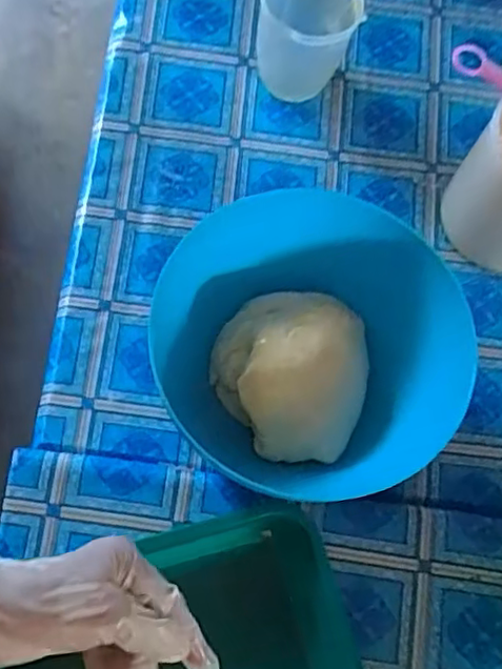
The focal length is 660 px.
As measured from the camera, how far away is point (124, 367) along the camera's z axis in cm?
58.8

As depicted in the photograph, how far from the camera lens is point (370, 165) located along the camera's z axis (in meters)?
0.711

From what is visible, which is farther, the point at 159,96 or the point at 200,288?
the point at 159,96

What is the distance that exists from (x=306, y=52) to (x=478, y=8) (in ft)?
0.734

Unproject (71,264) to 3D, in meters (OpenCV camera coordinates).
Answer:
(-0.170, -0.062, 0.626)

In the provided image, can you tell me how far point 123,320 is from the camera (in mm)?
610

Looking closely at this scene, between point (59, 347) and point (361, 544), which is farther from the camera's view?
point (59, 347)

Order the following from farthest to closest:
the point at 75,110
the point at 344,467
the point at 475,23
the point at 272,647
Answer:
the point at 75,110
the point at 475,23
the point at 344,467
the point at 272,647

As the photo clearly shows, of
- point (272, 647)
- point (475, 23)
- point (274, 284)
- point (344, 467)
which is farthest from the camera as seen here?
point (475, 23)

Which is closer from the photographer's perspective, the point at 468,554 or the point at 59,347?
the point at 468,554

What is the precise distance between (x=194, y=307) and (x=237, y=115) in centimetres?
23.1

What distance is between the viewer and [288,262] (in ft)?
1.941

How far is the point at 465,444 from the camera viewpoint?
60.4 cm

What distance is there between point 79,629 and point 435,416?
0.318 meters

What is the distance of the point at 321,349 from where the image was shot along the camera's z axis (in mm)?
541

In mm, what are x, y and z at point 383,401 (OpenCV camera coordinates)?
(109, 59, 564)

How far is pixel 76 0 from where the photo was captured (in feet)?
5.150

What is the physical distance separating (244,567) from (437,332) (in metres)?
0.240

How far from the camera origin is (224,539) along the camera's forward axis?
48.1cm

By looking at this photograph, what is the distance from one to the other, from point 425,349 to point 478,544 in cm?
16.2

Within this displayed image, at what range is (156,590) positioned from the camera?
354 millimetres

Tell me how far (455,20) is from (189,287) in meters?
0.439

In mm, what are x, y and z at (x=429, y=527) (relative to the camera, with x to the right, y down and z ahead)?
(144, 158, 531)
